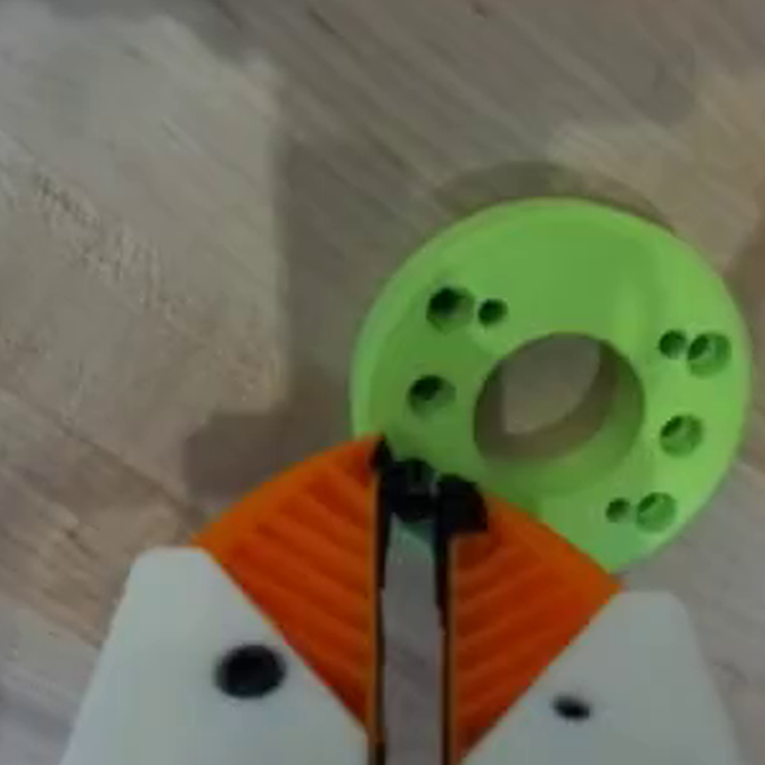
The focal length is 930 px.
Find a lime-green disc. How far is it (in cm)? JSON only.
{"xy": [552, 269], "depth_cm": 18.8}
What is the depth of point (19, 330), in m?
0.200
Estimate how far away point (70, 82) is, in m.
0.183
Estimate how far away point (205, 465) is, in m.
0.216
